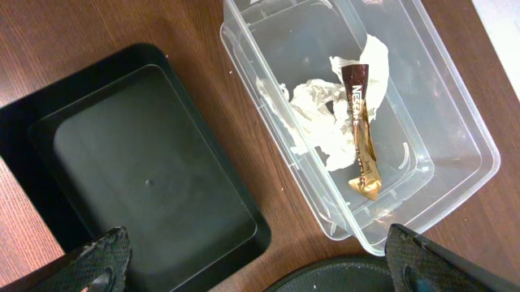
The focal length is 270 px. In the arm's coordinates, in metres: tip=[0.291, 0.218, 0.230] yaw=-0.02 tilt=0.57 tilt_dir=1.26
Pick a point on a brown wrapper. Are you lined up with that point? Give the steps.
Brown wrapper: pixel (367, 183)
Going straight down, the gripper lands at: (225, 189)
Error right in the picture: about 0.179 m
Error up in the picture: about 0.009 m
Picture right, in the arm's axes = (cos(yaw), sin(yaw)) = (cos(-0.02), sin(-0.02)) = (1.000, -0.020)
Picture up, in the arm's axes = (-sin(yaw), cos(yaw)) = (0.020, 1.000)
Move = error right * picture right + error up * picture up = 0.179 * (1.000, -0.020) + 0.009 * (0.020, 1.000) = (0.179, 0.005) m
Goal = tip + move = (0.291, 0.218) + (0.179, 0.005) = (0.470, 0.223) m
Length of the move = sqrt(0.179^2 + 0.005^2) = 0.179 m
Lined up (within 0.02 m)? 0.179 >= 0.02, so no
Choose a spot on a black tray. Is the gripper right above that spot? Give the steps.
Black tray: pixel (114, 157)
Going straight down, the gripper lands at: (225, 189)
Error right in the picture: about -0.131 m
Error up in the picture: about 0.037 m
Picture right, in the arm's axes = (cos(yaw), sin(yaw)) = (cos(-0.02), sin(-0.02)) = (1.000, -0.020)
Picture up, in the arm's axes = (-sin(yaw), cos(yaw)) = (0.020, 1.000)
Move = error right * picture right + error up * picture up = -0.131 * (1.000, -0.020) + 0.037 * (0.020, 1.000) = (-0.130, 0.040) m
Goal = tip + move = (0.291, 0.218) + (-0.130, 0.040) = (0.161, 0.258) m
Length of the move = sqrt((-0.130)^2 + 0.040^2) = 0.136 m
Lined up (within 0.02 m)? 0.136 >= 0.02, so no
